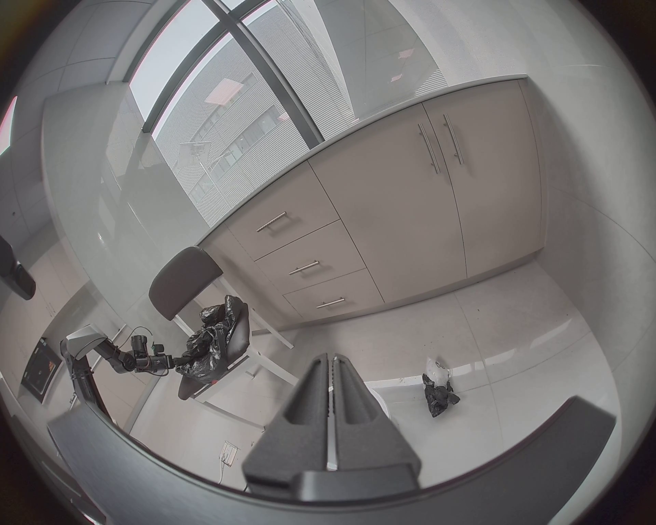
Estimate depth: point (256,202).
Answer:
23.8 in.
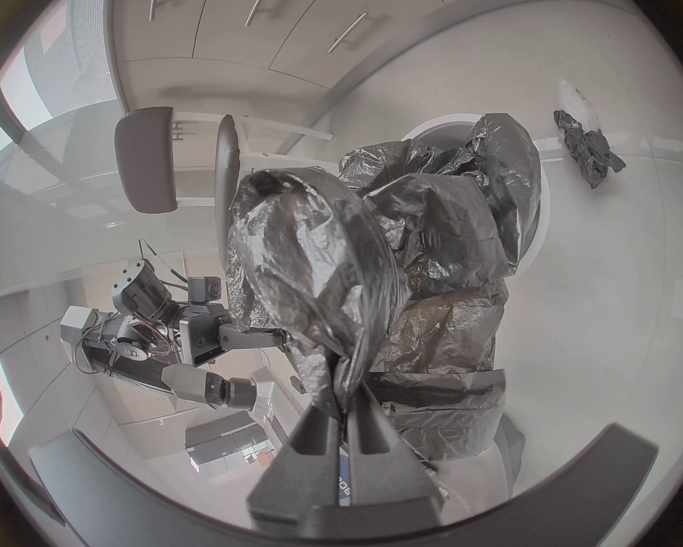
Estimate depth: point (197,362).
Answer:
6.3 in.
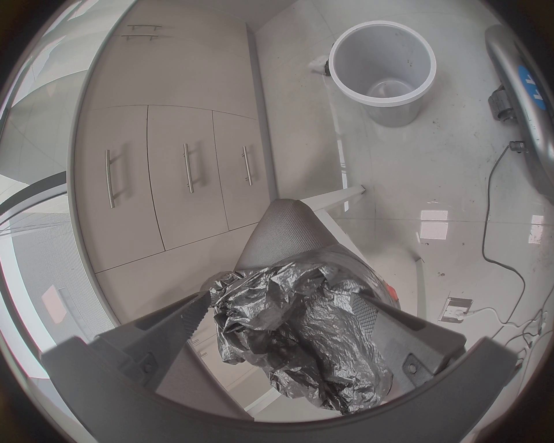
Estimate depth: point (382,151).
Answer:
15.8 in.
